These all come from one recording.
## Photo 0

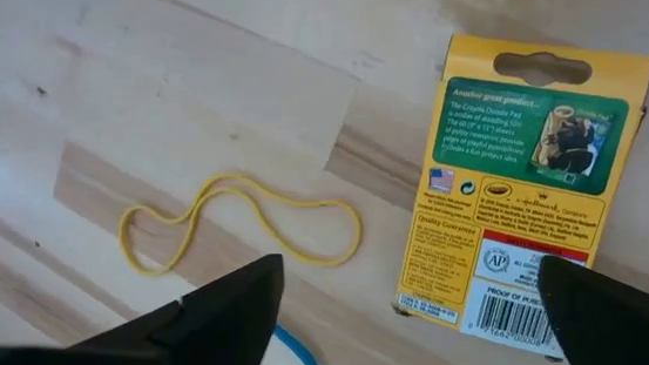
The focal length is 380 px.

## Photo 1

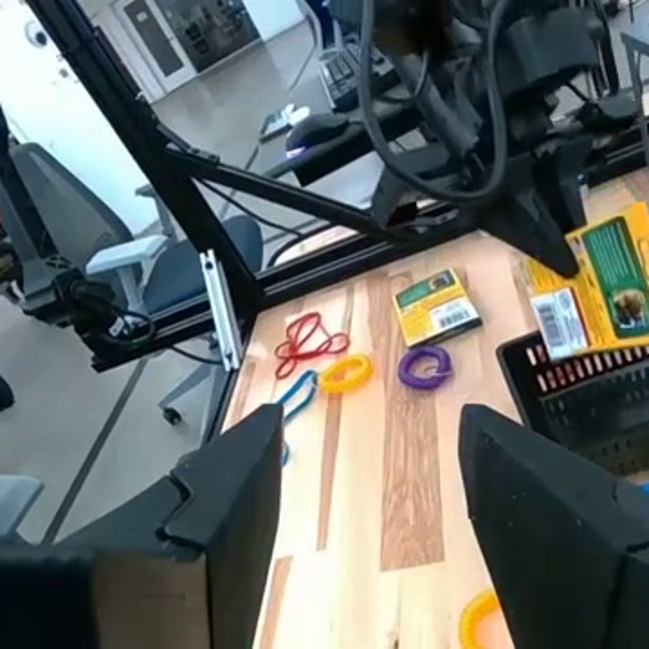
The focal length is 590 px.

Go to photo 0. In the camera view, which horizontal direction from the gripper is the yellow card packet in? right
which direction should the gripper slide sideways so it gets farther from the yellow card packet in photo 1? left
